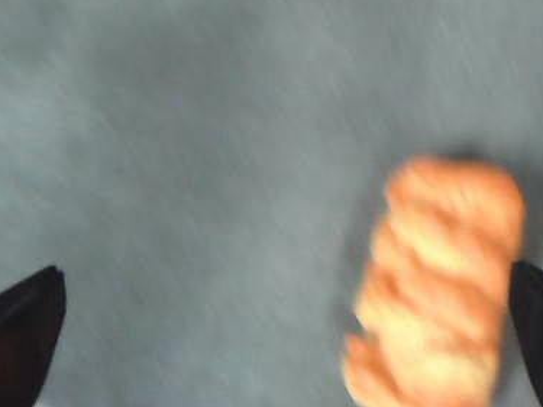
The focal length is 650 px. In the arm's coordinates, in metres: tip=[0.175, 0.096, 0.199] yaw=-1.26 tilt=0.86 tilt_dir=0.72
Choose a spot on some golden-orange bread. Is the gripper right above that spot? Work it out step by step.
Golden-orange bread: pixel (438, 294)
Going straight down, the gripper lands at: (445, 346)
Offset right in the picture ≈ -0.001 m
Offset up in the picture ≈ 0.019 m
Picture right, in the arm's axes = (cos(yaw), sin(yaw)) = (cos(-1.26), sin(-1.26)) = (0.306, -0.952)
Picture up, in the arm's axes = (-sin(yaw), cos(yaw)) = (0.952, 0.306)
Move = offset right × picture right + offset up × picture up = -0.001 × (0.306, -0.952) + 0.019 × (0.952, 0.306) = (0.018, 0.007) m
Target = tip + move = (0.175, 0.096) + (0.018, 0.007) = (0.193, 0.103) m
Distance to move = √(0.018² + 0.007²) = 0.019 m
Lined up (within 0.02 m)? 0.019 < 0.02, so yes
